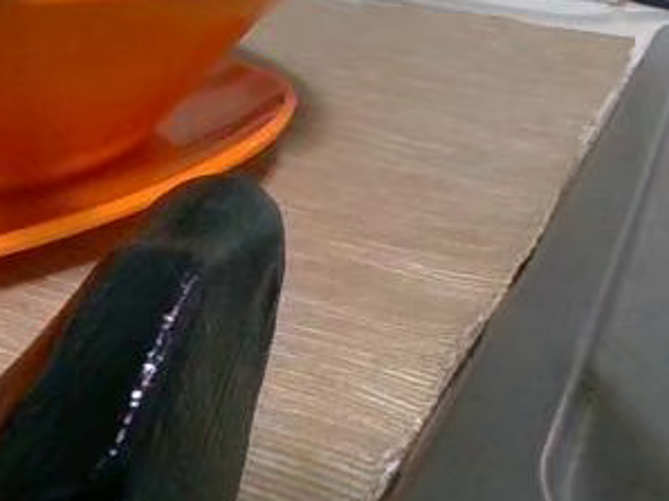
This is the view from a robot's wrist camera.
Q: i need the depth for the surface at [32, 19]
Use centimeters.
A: 13.7
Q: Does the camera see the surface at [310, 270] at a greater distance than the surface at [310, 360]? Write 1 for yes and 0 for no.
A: 1
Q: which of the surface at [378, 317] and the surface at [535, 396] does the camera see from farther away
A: surface at [378, 317]
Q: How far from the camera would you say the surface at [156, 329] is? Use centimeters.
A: 7.1
